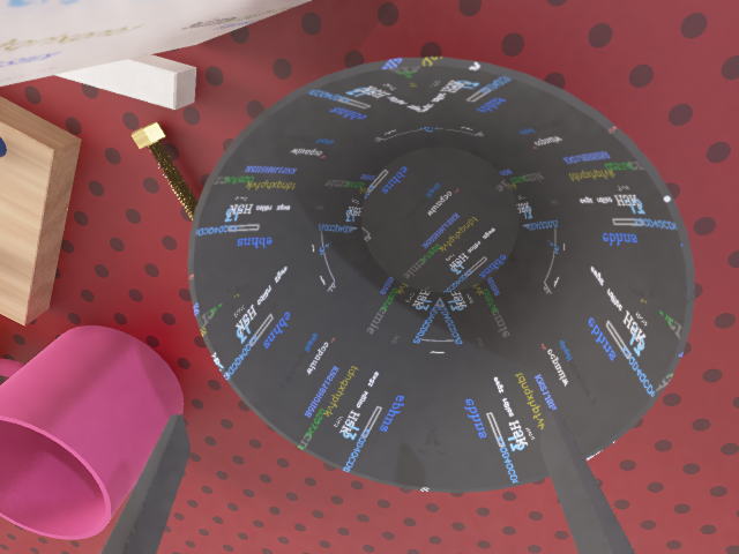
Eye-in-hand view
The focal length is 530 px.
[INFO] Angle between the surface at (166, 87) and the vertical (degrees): 90
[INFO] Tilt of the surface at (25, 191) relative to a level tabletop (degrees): 0
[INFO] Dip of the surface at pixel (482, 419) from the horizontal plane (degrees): 63
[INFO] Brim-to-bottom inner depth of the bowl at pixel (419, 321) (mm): 80
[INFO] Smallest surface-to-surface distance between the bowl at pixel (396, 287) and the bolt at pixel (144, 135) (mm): 59
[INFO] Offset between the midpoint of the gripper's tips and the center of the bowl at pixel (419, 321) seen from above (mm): 16
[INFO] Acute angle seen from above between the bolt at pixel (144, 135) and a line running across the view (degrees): 65
